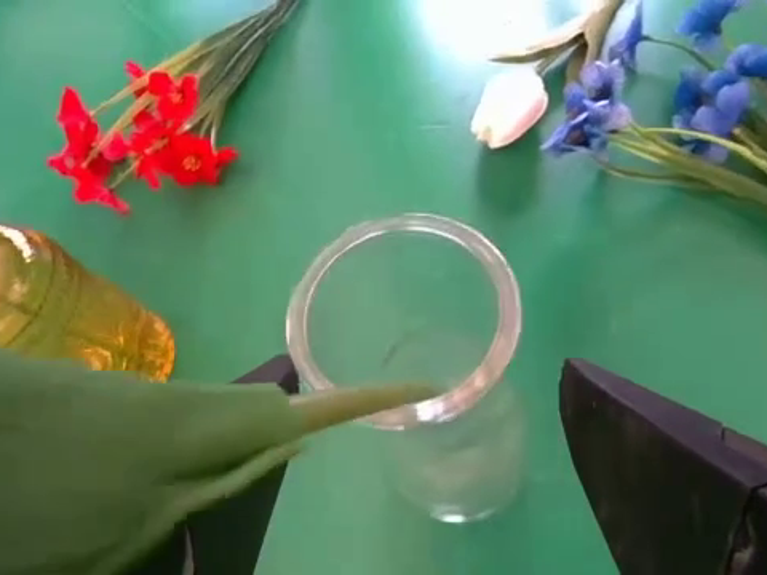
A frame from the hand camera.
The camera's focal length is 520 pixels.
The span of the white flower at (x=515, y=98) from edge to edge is 4.9 cm.
